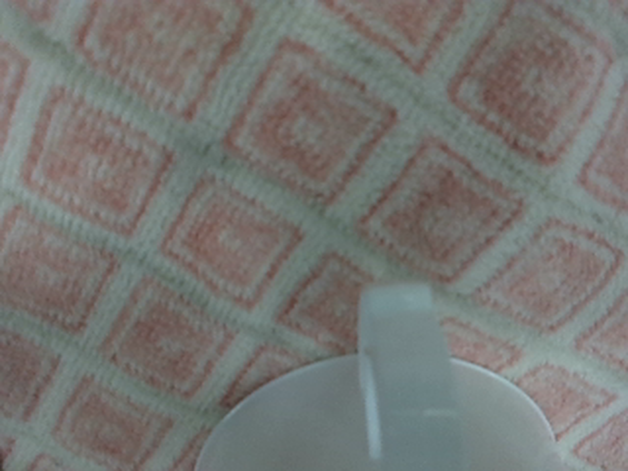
I'd like the distance from the camera to the spot at pixel (409, 55).
=> About 7.9 cm
How far off is the spot at pixel (417, 220) from whoever took this picture?
=> About 8.7 cm
camera to the spot at pixel (560, 263) distance pls
=> About 9.2 cm
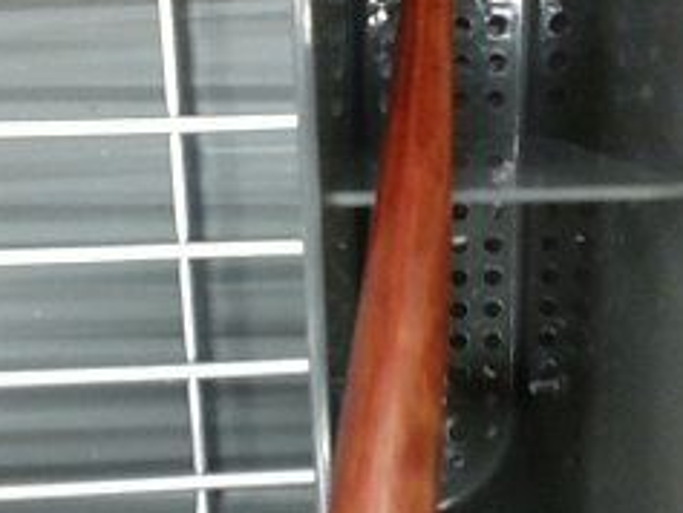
I'd like the distance from the camera to the spot at pixel (649, 266).
=> About 13.6 cm
How far off is the spot at pixel (50, 171) from whoever took this picture?
=> About 22.3 cm
camera to the spot at pixel (185, 47) distance pls
=> About 21.4 cm
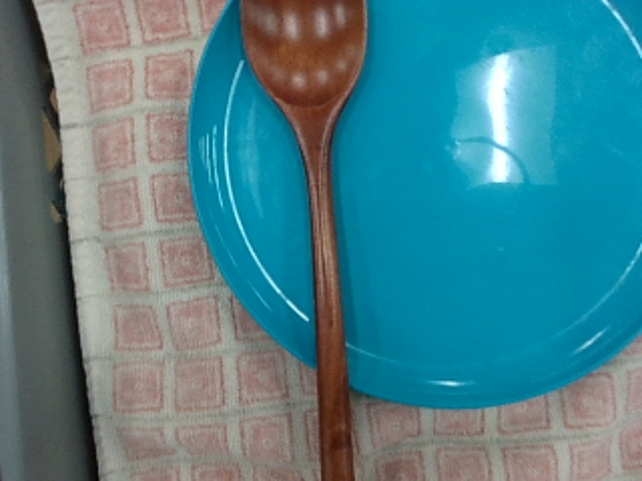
I'd like the distance from the camera to the spot at pixel (255, 135).
=> About 21.7 cm
How far off is the spot at pixel (257, 441) from whoever took this picture?
=> About 21.5 cm
camera to the spot at pixel (326, 57) distance pls
=> About 20.2 cm
